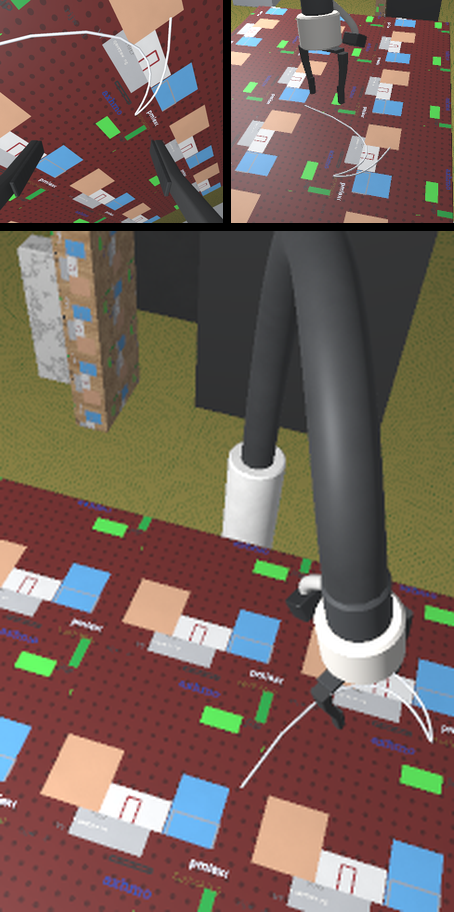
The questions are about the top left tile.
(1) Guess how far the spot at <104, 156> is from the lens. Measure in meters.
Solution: 0.296m
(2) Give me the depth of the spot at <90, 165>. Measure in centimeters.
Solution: 30.2cm
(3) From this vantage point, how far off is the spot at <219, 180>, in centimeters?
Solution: 49.7cm
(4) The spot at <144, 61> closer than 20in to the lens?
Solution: Yes
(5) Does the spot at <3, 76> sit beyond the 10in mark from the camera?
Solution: No
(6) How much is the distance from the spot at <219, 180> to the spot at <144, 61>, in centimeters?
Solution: 51.5cm
